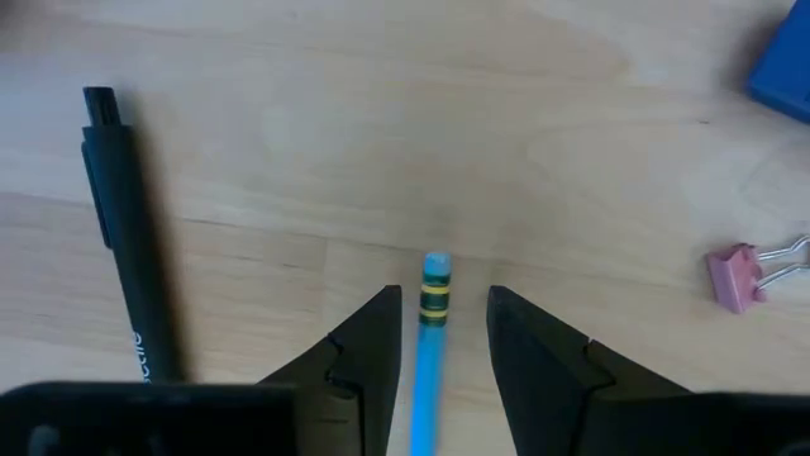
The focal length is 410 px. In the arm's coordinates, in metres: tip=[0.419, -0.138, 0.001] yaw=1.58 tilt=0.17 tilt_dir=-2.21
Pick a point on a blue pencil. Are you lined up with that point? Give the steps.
Blue pencil: pixel (430, 348)
Where the gripper would land: (446, 301)
Error right in the picture ≈ -0.004 m
Error up in the picture ≈ -0.015 m
Picture right, in the arm's axes = (cos(yaw), sin(yaw)) = (cos(1.58), sin(1.58)) = (-0.009, 1.000)
Picture up, in the arm's axes = (-sin(yaw), cos(yaw)) = (-1.000, -0.009)
Move = error right * picture right + error up * picture up = -0.004 * (-0.009, 1.000) + (-0.015) * (-1.000, -0.009) = (0.015, -0.004) m
New position = tip + move = (0.419, -0.138) + (0.015, -0.004) = (0.434, -0.142) m
Length of the move = sqrt(0.015^2 + (-0.004)^2) = 0.016 m
Lined up (within 0.02 m)? 0.016 < 0.02, so yes
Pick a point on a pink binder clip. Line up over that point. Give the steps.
Pink binder clip: pixel (733, 275)
Where the gripper would land: (446, 301)
Error right in the picture ≈ 0.073 m
Error up in the picture ≈ 0.008 m
Picture right, in the arm's axes = (cos(yaw), sin(yaw)) = (cos(1.58), sin(1.58)) = (-0.009, 1.000)
Picture up, in the arm's axes = (-sin(yaw), cos(yaw)) = (-1.000, -0.009)
Move = error right * picture right + error up * picture up = 0.073 * (-0.009, 1.000) + 0.008 * (-1.000, -0.009) = (-0.009, 0.073) m
New position = tip + move = (0.419, -0.138) + (-0.009, 0.073) = (0.410, -0.065) m
Length of the move = sqrt((-0.009)^2 + 0.073^2) = 0.074 m
Already lined up (within 0.02 m)? 0.074 >= 0.02, so no
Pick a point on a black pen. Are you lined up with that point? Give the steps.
Black pen: pixel (120, 241)
Where the gripper would land: (446, 301)
Error right in the picture ≈ -0.087 m
Error up in the picture ≈ 0.017 m
Picture right, in the arm's axes = (cos(yaw), sin(yaw)) = (cos(1.58), sin(1.58)) = (-0.009, 1.000)
Picture up, in the arm's axes = (-sin(yaw), cos(yaw)) = (-1.000, -0.009)
Move = error right * picture right + error up * picture up = -0.087 * (-0.009, 1.000) + 0.017 * (-1.000, -0.009) = (-0.016, -0.087) m
New position = tip + move = (0.419, -0.138) + (-0.016, -0.087) = (0.403, -0.225) m
Length of the move = sqrt((-0.016)^2 + (-0.087)^2) = 0.088 m
Lined up (within 0.02 m)? 0.088 >= 0.02, so no
